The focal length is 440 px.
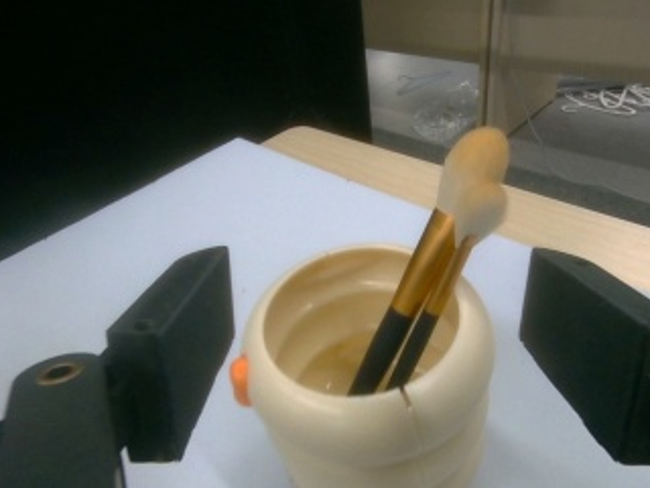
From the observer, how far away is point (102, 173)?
103.3 cm

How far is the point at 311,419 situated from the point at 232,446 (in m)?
0.121

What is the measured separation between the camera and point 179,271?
0.088 m

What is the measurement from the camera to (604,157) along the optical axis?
1.640 m

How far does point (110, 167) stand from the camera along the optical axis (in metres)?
1.044

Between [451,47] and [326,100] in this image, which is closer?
[326,100]

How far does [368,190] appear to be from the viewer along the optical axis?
0.430 m

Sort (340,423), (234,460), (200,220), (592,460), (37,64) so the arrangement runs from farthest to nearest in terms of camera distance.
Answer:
1. (37,64)
2. (200,220)
3. (234,460)
4. (592,460)
5. (340,423)

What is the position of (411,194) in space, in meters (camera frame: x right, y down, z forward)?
(0.088, -0.051, 0.449)

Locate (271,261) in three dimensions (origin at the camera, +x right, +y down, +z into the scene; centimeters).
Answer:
(-4.4, 1.4, 36.8)

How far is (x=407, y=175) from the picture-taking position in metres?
0.476

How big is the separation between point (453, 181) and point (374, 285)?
75mm

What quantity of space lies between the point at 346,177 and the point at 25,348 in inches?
12.95

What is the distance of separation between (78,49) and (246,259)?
2.693 feet

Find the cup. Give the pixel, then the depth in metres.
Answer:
(313, 407), 0.150 metres

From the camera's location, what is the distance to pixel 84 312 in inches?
13.98

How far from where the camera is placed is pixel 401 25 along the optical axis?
1.719 meters

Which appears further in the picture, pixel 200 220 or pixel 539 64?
pixel 539 64

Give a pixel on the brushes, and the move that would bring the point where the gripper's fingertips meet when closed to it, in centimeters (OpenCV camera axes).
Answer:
(435, 285), offset (3.4, 1.1, 6.8)
